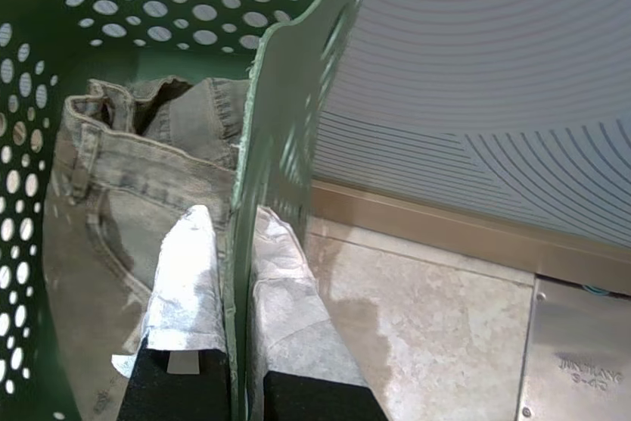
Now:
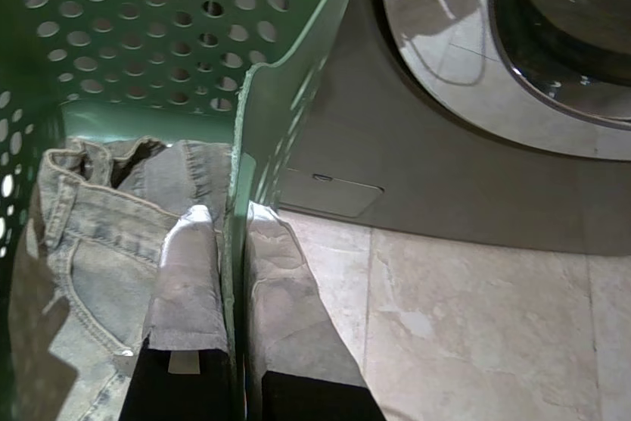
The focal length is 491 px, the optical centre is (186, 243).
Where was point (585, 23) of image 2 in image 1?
out of view
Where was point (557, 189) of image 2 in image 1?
out of view
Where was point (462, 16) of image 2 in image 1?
out of view
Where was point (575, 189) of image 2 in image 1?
out of view
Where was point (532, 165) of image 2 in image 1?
out of view
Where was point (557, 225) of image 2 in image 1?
out of view
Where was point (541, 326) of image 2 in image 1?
out of view
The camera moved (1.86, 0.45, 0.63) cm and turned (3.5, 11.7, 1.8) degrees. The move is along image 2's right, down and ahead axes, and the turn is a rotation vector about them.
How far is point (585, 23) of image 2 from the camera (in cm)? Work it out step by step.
Same point in image 1: out of view, so can't triangulate
Depth by eye ~ 35.0 cm
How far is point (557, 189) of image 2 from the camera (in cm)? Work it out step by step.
Same point in image 1: out of view, so can't triangulate
Depth by eye ~ 56.9 cm
